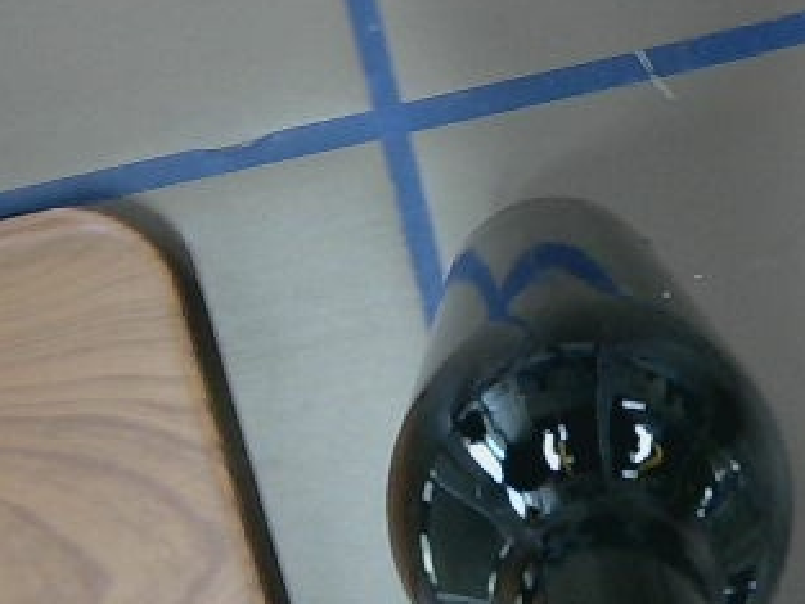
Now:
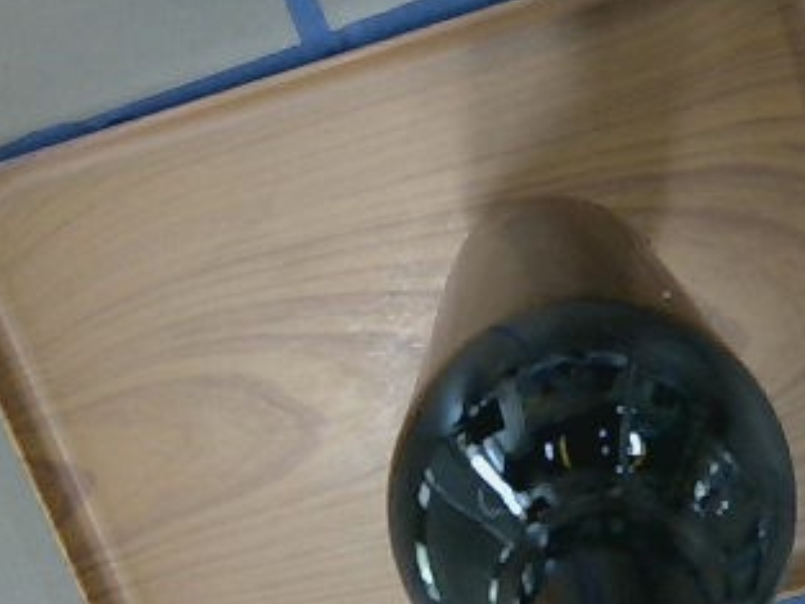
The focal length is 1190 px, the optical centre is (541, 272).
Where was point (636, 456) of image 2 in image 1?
moved
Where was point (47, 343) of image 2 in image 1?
out of view
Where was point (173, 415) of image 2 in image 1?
out of view
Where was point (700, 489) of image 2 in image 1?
moved
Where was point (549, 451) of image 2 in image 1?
moved
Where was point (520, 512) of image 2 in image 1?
moved
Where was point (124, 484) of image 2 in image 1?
out of view
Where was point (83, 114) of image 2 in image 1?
out of view
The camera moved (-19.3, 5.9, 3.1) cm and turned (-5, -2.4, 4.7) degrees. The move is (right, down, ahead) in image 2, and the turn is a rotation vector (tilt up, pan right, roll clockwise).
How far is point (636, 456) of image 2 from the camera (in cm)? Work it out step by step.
Same point in image 1: it moved, so can't triangulate
Estimated depth ≈ 18.8 cm
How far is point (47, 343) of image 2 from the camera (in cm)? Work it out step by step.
Same point in image 1: out of view, so can't triangulate
Estimated depth ≈ 40.1 cm
